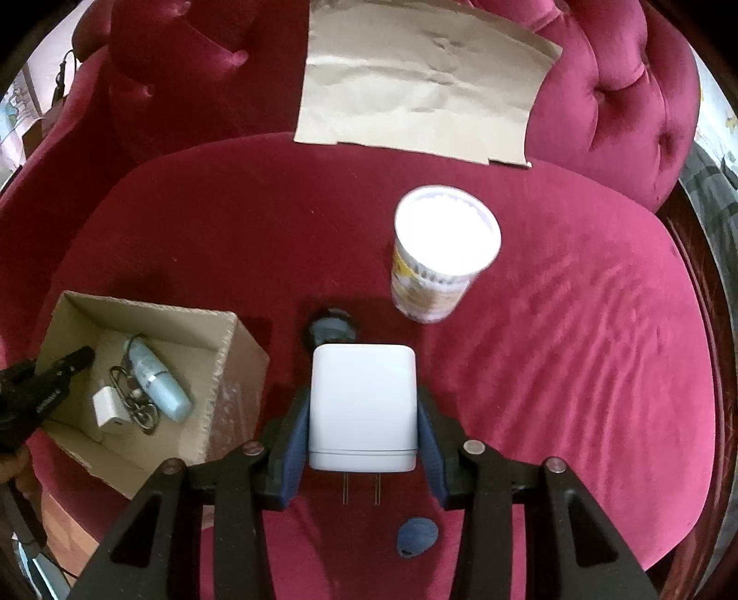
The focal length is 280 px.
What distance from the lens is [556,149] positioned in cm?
29.6

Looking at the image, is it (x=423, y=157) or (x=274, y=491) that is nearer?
(x=274, y=491)

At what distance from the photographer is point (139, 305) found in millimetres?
138

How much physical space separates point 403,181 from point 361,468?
0.269 m

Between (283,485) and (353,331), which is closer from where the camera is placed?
(283,485)

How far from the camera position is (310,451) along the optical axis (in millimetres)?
95

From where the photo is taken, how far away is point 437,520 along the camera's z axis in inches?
5.94

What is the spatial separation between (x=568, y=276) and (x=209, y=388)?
0.330m

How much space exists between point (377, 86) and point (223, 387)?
1.192ft

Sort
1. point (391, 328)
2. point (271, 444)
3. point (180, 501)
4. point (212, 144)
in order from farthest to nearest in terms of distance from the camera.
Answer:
point (212, 144), point (391, 328), point (271, 444), point (180, 501)

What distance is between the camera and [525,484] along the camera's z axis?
6.3 cm

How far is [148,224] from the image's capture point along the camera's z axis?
0.845ft

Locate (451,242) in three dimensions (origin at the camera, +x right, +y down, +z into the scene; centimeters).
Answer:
(4.7, -4.2, 14.5)

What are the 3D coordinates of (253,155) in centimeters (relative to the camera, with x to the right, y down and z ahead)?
(-14.3, -21.1, 30.1)

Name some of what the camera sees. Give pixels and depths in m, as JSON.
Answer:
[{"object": "red velvet seat", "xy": [576, 323], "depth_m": 0.206}, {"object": "white plug adapter", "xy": [363, 406], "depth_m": 0.100}]

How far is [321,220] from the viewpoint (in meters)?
0.248

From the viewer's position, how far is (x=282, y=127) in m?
0.336

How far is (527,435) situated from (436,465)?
145 millimetres
